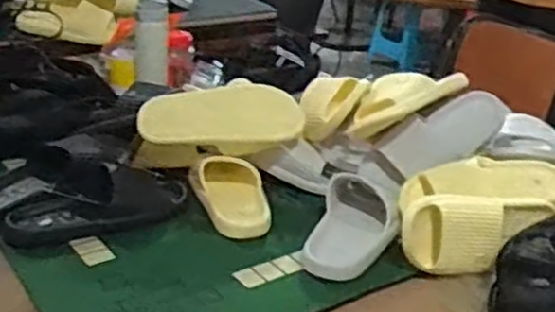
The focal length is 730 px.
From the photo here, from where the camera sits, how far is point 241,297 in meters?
0.871

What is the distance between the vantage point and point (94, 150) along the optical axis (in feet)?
3.472

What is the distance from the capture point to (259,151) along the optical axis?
112.6cm

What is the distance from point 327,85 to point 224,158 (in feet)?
0.675

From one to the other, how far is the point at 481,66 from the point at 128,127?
1.091m

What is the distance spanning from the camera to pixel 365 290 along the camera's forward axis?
0.915m

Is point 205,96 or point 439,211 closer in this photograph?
point 439,211

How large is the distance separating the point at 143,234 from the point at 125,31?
665 mm

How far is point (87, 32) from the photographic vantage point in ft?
4.917

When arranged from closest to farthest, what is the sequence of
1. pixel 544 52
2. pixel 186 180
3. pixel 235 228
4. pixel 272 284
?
pixel 272 284, pixel 235 228, pixel 186 180, pixel 544 52

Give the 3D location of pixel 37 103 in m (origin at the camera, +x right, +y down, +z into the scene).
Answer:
(-0.387, -0.085, 1.161)

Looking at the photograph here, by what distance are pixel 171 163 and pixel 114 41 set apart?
0.469 meters

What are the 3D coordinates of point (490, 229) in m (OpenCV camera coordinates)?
(0.266, 0.092, 0.920)

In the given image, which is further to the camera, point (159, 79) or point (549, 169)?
point (159, 79)

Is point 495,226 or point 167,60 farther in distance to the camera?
point 167,60

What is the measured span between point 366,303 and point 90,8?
966mm

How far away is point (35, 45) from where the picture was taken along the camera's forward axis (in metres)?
1.420

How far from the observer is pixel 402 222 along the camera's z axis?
0.944 m

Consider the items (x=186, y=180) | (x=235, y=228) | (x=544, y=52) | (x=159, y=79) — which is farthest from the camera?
(x=544, y=52)

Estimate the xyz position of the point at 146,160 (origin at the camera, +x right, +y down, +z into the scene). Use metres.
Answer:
(-0.207, 0.007, 1.140)

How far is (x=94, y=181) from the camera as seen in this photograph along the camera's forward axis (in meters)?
1.024

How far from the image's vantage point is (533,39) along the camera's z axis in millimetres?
1881

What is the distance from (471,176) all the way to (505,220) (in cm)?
10.0
